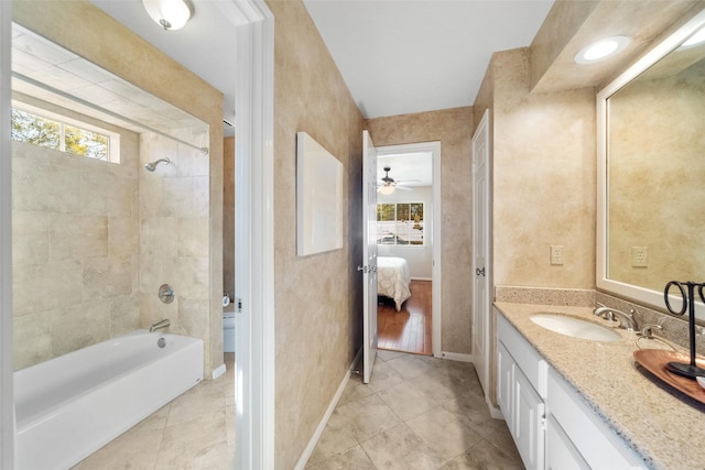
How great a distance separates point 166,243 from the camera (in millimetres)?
2381

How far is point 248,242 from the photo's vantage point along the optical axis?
109 centimetres

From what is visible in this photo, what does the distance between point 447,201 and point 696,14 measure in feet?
5.86

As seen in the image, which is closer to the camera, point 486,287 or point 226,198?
point 486,287

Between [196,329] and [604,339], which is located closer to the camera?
[604,339]

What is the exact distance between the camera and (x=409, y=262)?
22.5 ft

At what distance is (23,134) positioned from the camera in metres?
1.84

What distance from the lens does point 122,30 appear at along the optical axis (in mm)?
1653

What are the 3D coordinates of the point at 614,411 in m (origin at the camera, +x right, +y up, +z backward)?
(0.72, -0.48, -0.72)

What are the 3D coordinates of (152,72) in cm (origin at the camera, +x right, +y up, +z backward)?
(-141, 115, -185)

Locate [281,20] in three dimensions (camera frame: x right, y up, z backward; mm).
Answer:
(-332, 1004, -1229)

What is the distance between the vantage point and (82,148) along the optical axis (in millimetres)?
2131

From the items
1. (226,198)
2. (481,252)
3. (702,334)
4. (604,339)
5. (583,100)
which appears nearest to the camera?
(702,334)

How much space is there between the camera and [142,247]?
2.47 meters

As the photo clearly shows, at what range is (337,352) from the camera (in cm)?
203

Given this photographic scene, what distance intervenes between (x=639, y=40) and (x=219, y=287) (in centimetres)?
308

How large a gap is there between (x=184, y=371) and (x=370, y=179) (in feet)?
7.17

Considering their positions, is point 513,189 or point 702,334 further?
point 513,189

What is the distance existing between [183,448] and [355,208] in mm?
2106

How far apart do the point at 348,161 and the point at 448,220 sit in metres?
1.20

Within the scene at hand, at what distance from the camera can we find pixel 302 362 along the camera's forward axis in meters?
1.44

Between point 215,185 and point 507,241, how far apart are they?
7.72 feet

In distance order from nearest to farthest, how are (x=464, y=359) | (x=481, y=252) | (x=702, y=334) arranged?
1. (x=702, y=334)
2. (x=481, y=252)
3. (x=464, y=359)
